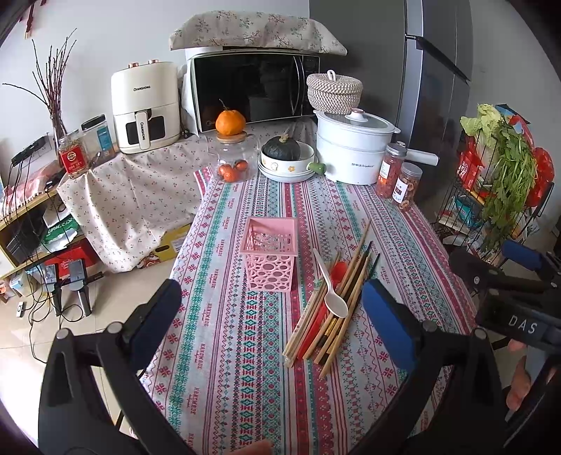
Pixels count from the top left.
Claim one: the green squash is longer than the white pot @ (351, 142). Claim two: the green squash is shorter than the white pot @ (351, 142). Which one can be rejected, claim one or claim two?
Claim one.

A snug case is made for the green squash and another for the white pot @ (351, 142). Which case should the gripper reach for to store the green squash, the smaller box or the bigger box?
The smaller box.

